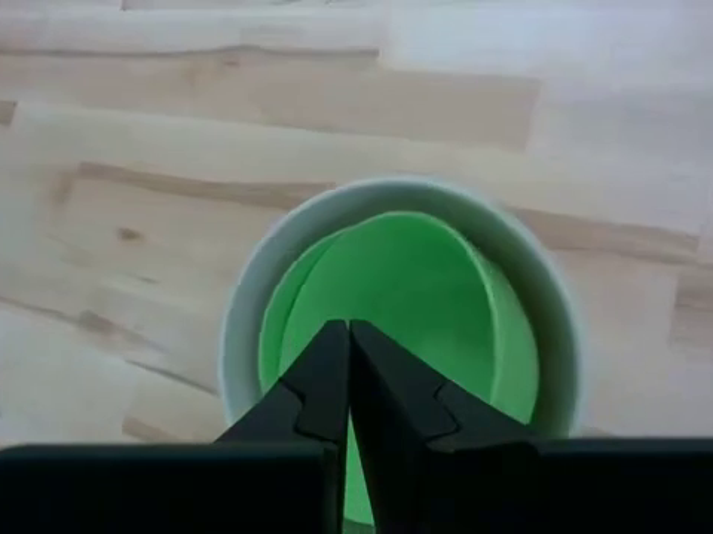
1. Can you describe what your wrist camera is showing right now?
I see a round, pale container with a bright green curved object inside it on a light wooden surface, with my dark gripper fingers in front.
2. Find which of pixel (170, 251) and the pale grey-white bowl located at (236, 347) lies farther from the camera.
Pixel (170, 251) is farther.
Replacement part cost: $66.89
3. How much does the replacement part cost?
The replacement part costs $66.89.
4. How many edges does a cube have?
A cube has 12 edges.
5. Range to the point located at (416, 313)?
About 9.6 in.
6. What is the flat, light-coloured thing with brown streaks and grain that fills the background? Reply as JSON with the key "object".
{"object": "wooden surface"}
